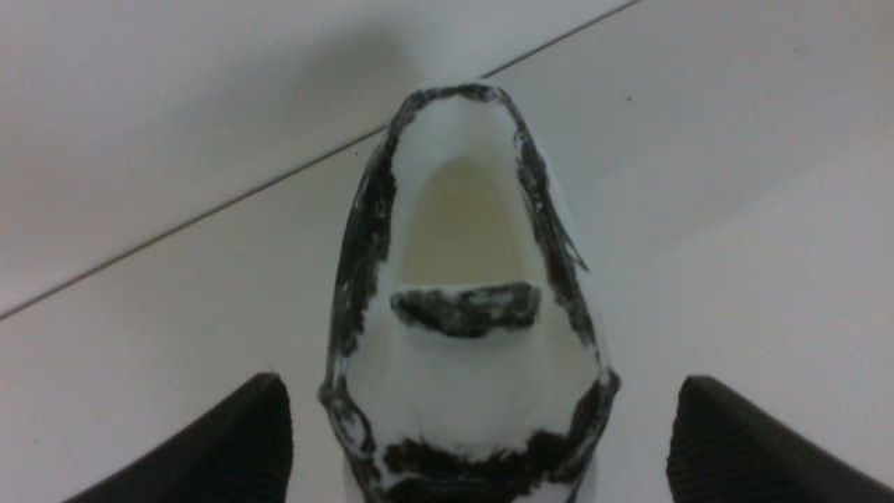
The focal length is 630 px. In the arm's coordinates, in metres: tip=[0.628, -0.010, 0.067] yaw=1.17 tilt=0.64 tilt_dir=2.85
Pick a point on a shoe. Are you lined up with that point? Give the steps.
Shoe: pixel (468, 302)
Where the gripper would land if lowered vertically: (481, 418)
Gap right in the image: about -0.002 m
Gap up in the image: about 0.017 m
Image right, in the arm's axes = (cos(yaw), sin(yaw)) = (cos(1.17), sin(1.17)) = (0.390, 0.921)
Image up, in the arm's axes = (-sin(yaw), cos(yaw)) = (-0.921, 0.390)
Move = gap right * image right + gap up * image up = -0.002 * (0.390, 0.921) + 0.017 * (-0.921, 0.390) = (-0.016, 0.005) m
Target = tip + move = (0.628, -0.010) + (-0.016, 0.005) = (0.612, -0.005) m
Distance to move = sqrt((-0.016)^2 + 0.005^2) = 0.017 m
Lined up (within 0.02 m)? 0.017 < 0.02, so yes
